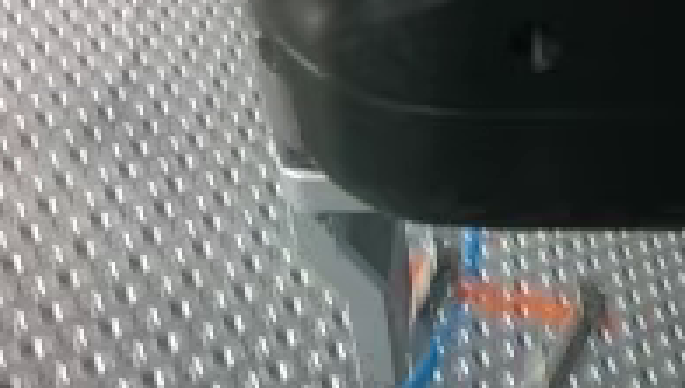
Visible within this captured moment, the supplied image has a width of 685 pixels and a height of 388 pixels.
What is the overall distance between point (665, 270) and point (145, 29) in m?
0.302

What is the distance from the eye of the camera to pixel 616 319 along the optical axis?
0.487 m

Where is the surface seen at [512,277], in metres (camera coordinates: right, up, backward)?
(0.079, -0.039, -0.493)

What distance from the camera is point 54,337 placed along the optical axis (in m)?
0.384

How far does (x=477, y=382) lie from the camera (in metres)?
0.421

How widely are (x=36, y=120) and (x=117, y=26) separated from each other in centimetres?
11.0

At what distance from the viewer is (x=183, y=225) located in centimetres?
46.0

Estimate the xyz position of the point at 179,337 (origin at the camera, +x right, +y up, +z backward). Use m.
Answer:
(-0.059, -0.053, -0.400)

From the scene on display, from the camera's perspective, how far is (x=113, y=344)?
38.8 centimetres

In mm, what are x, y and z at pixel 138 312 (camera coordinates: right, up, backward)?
(-74, -44, -406)

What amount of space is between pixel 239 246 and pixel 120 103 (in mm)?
108

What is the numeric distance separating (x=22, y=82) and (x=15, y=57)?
2.1cm

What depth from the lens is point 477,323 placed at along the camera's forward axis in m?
0.456

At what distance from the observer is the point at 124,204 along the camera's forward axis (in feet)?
1.508

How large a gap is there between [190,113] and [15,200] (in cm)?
11.6

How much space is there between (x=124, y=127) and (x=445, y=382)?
19.6cm

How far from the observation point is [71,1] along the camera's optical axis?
1.952ft

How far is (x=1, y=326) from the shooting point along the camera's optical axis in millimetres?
384
